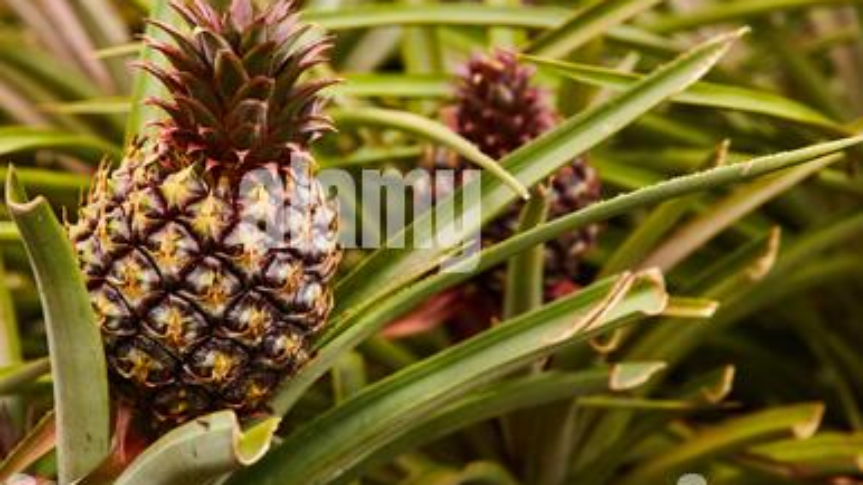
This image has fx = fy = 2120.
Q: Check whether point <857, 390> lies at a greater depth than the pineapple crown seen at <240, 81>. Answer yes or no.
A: yes
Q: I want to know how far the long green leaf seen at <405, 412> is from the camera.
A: 109.0cm
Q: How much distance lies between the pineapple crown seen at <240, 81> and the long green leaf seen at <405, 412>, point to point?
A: 19.9cm
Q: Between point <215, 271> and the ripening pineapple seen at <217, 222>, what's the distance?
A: 2.3cm
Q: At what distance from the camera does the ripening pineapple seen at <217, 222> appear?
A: 100.3cm
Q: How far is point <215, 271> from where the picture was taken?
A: 100.4cm
